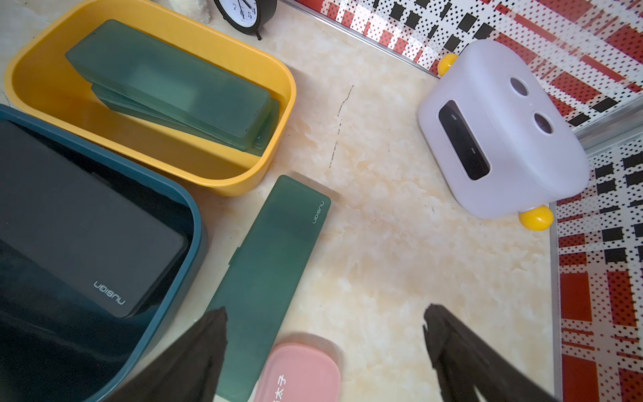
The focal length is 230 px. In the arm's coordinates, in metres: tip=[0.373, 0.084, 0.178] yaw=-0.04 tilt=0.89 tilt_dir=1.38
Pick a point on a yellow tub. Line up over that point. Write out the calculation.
Yellow tub: pixel (85, 116)
Spot straight below the gripper: (295, 312)
Error right in the image ≈ -0.257 m
Error up in the image ≈ 0.191 m
Image right, in the arm's axes = (cos(yaw), sin(yaw)) = (cos(-0.04), sin(-0.04)) = (0.999, -0.040)
Image up, in the arm's axes = (-sin(yaw), cos(yaw)) = (0.040, 0.999)
Move = error right × image right + error up × image up = -0.257 × (0.999, -0.040) + 0.191 × (0.040, 0.999) = (-0.249, 0.201) m
Target = tip + move = (0.373, 0.084) + (-0.249, 0.201) = (0.124, 0.285) m
Distance to move = √((-0.249)² + 0.201²) = 0.320 m
Already lined up (within 0.02 m)? 0.320 ≥ 0.02, so no
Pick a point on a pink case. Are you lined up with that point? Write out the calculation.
Pink case: pixel (300, 376)
Spot straight below the gripper: (295, 312)
Error right in the image ≈ 0.008 m
Error up in the image ≈ -0.053 m
Image right, in the arm's axes = (cos(yaw), sin(yaw)) = (cos(-0.04), sin(-0.04)) = (0.999, -0.040)
Image up, in the arm's axes = (-sin(yaw), cos(yaw)) = (0.040, 0.999)
Move = error right × image right + error up × image up = 0.008 × (0.999, -0.040) + (-0.053) × (0.040, 0.999) = (0.006, -0.053) m
Target = tip + move = (0.373, 0.084) + (0.006, -0.053) = (0.379, 0.031) m
Distance to move = √(0.006² + (-0.053)²) = 0.053 m
Lined up (within 0.02 m)? 0.053 ≥ 0.02, so no
